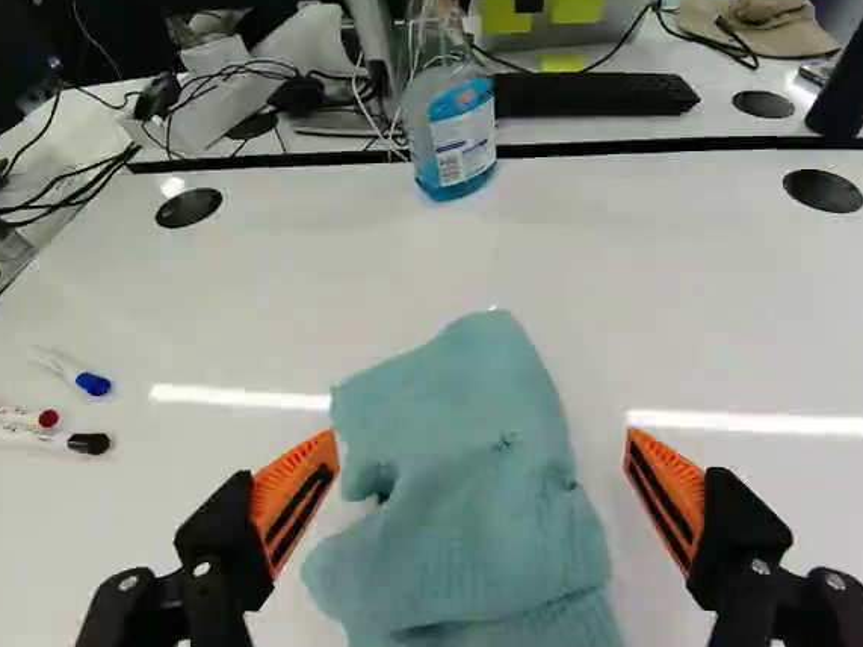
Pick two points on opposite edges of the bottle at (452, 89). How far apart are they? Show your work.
True span ≈ 9.6 cm
Endpoints: (404, 93), (492, 87)
Span in pixels = √((492 − 404)² + (93 − 87)²) = 88 px
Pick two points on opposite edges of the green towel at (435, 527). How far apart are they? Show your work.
True span ≈ 18.0 cm
Endpoints: (303, 570), (575, 482)
Span in pixels = √((575 − 303)² + (570 − 482)²) = 286 px
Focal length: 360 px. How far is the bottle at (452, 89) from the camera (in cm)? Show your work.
Distance from the camera = focal length × true span / span in pixels = 360 × 9.6 / 88 = 39.3 cm
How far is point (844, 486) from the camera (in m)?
0.251
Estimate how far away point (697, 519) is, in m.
0.119
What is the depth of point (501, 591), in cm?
19.7
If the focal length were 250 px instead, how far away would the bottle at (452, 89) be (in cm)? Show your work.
Distance from the camera = focal length × true span / span in pixels = 250 × 9.6 / 88 = 27.3 cm
